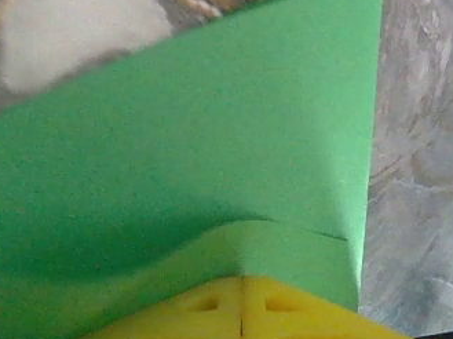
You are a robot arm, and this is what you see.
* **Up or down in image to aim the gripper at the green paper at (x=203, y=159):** Up
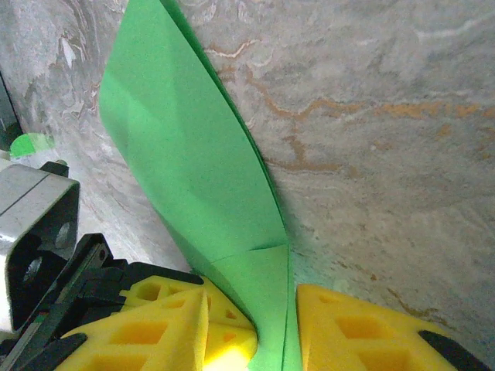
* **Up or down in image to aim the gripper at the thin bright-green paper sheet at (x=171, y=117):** Up
